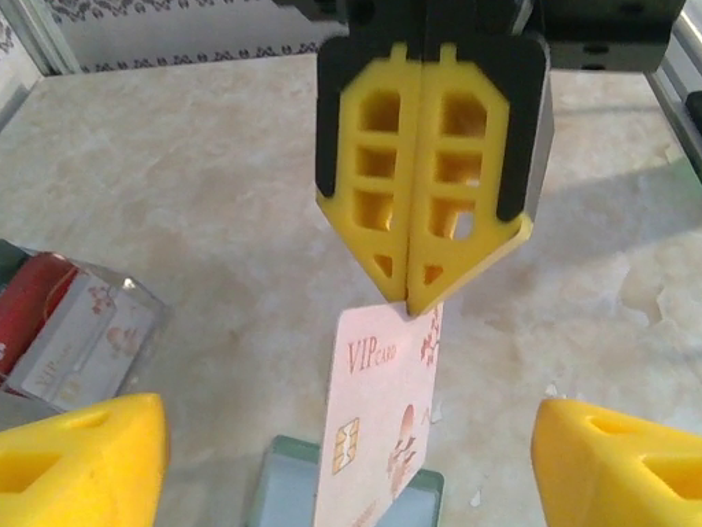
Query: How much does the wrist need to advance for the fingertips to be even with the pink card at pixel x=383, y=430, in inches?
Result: 1.1 in
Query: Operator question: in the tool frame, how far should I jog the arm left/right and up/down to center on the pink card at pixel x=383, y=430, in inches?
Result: right by 0.3 in, down by 1.2 in
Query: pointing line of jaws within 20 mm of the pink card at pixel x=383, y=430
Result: no
